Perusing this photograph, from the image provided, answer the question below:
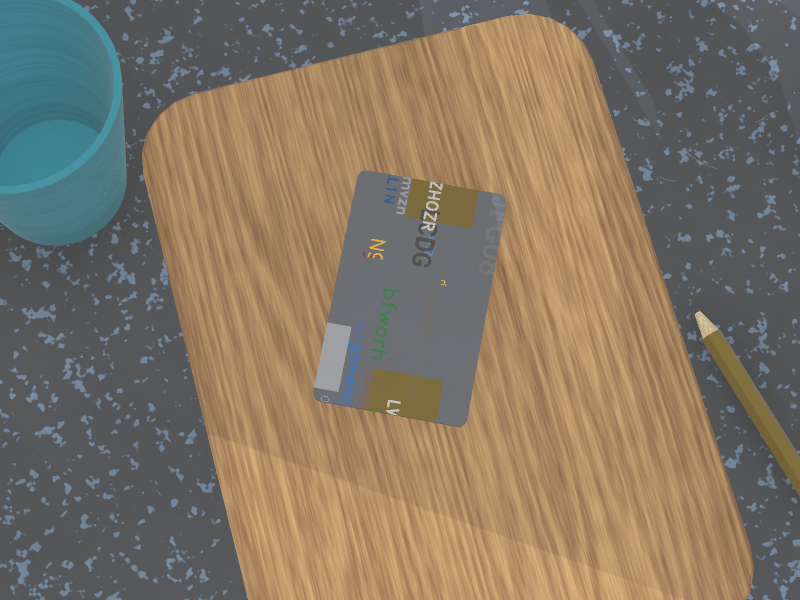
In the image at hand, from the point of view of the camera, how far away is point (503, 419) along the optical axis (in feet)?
2.043

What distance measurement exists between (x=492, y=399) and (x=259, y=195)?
0.111 meters

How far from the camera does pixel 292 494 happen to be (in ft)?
2.019

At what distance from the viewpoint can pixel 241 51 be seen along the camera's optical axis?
818mm

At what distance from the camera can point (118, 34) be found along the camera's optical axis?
82.0cm

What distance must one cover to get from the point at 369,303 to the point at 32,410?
207 millimetres

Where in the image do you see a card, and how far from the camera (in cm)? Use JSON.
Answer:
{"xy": [410, 298], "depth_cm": 63.4}

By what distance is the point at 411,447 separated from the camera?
0.620 metres

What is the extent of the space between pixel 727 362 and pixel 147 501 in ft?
0.829

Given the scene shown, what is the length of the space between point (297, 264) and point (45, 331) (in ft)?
0.614

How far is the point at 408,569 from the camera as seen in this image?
60.8 centimetres

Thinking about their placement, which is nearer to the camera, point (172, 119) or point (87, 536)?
point (172, 119)

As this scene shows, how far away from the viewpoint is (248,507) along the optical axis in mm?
614

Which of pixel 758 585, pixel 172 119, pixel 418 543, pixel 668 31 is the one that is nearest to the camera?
pixel 418 543

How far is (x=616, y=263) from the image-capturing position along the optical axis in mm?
639

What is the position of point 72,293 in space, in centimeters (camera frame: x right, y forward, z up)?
(-14.2, 78.6, 0.3)

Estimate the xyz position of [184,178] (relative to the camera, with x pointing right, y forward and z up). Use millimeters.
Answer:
(-77, 647, 43)

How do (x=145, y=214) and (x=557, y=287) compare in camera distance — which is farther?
(x=145, y=214)
